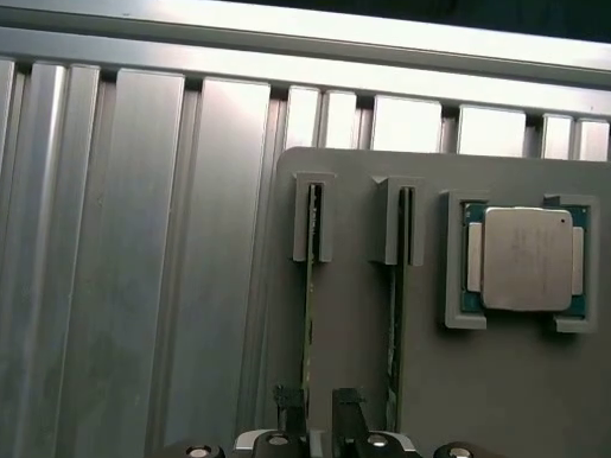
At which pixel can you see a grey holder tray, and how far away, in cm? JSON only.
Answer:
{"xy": [510, 408], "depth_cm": 20.7}

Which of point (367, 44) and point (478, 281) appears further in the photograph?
point (367, 44)

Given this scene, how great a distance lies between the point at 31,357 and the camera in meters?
0.208

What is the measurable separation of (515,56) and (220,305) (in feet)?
0.591

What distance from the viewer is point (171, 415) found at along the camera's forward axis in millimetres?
209

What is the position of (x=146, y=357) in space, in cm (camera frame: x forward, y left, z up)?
(21.0, 7.2, -5.8)

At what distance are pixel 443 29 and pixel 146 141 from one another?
14.8 centimetres

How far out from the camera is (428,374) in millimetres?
205

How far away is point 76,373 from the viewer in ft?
0.685

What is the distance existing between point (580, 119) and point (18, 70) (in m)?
0.266

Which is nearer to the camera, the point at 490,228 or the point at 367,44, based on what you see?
the point at 490,228

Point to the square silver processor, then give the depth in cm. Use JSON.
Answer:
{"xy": [524, 259], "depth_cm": 19.5}

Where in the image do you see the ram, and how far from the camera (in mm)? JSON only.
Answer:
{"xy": [307, 312], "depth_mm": 184}

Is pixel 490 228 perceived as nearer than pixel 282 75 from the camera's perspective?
Yes

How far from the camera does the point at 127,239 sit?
0.211 meters

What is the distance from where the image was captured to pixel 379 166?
8.23 inches

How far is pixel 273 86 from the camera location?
0.711 ft

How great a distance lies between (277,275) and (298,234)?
33 millimetres

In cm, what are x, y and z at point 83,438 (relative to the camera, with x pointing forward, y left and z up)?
(20.8, 10.0, -9.4)

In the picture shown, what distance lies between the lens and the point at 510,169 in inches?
8.31
